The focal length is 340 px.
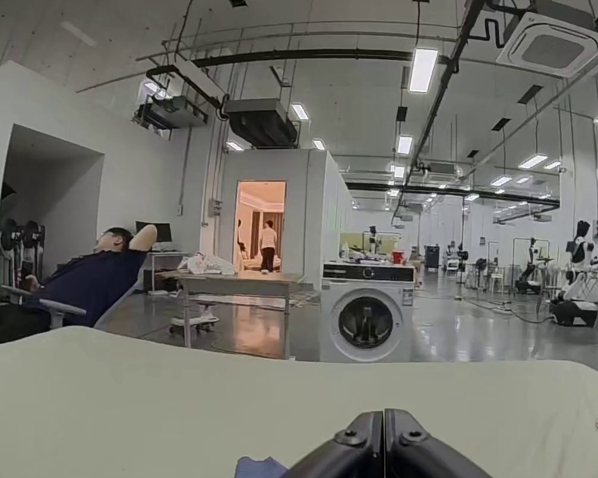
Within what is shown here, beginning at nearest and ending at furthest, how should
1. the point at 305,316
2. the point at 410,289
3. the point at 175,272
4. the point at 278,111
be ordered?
the point at 410,289 → the point at 175,272 → the point at 305,316 → the point at 278,111

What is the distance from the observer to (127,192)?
5894mm

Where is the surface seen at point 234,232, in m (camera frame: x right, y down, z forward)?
(-1.464, -0.156, 7.608)

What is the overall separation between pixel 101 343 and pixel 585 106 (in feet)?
28.292

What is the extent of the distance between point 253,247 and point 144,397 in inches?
284.12

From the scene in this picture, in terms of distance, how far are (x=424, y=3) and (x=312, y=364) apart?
6137 millimetres

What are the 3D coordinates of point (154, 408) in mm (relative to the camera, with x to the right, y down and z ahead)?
(-345, 361, 668)

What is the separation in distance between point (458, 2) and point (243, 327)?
19.752 ft

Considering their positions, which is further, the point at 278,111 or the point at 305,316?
the point at 278,111

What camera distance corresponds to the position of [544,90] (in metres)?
6.165

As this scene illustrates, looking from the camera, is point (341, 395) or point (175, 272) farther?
point (175, 272)

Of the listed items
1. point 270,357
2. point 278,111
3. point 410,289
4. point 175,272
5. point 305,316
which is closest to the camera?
point 410,289

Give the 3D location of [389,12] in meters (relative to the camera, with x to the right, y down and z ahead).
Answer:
(1.341, -4.133, 5.109)

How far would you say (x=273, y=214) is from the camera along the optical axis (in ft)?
25.462

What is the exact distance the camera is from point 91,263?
1662mm

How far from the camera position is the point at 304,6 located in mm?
5344

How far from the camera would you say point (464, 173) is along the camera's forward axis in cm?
806.2

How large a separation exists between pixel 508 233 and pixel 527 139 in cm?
270.4

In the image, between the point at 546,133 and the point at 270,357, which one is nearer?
the point at 270,357

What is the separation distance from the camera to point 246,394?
78.1cm

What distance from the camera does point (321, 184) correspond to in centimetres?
722.8

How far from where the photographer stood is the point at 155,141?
6506mm

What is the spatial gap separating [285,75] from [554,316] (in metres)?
7.810
